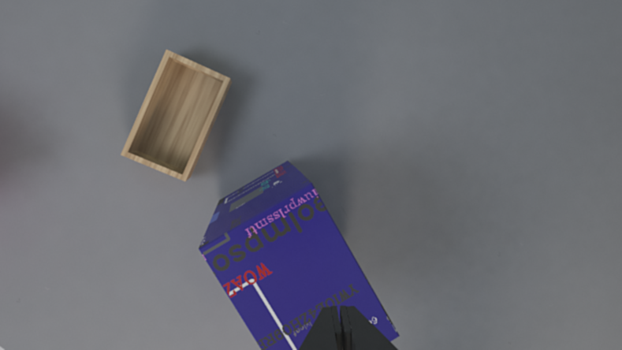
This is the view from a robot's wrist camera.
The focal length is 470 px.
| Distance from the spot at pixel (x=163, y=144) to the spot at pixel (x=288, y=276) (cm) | 19.6 |
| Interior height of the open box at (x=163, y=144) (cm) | 2.9 |
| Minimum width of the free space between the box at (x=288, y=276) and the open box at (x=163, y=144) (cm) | 3.1 |
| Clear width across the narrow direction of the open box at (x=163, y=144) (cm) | 4.5 |
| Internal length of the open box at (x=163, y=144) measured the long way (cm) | 8.0 |
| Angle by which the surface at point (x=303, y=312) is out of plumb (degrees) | 90 |
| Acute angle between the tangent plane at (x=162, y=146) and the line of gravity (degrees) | 90 |
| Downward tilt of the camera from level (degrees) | 81 |
